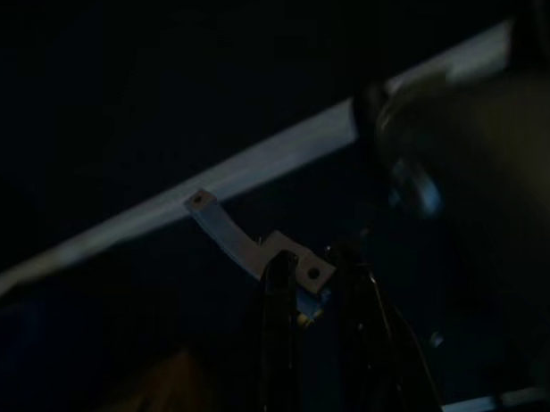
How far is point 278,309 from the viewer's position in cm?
7.9

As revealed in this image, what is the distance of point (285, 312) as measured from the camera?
78mm

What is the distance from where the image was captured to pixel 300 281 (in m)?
0.10

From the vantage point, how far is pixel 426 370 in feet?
0.22

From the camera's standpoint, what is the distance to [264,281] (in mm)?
91

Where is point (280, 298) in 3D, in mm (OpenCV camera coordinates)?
(1, 21, 82)

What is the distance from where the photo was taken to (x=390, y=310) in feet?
0.26

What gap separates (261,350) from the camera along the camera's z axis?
70 mm

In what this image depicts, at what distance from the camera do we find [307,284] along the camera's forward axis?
0.10m

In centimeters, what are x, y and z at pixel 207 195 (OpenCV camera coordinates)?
(-2.5, -0.4, 13.8)

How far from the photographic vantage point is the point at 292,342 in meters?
0.07
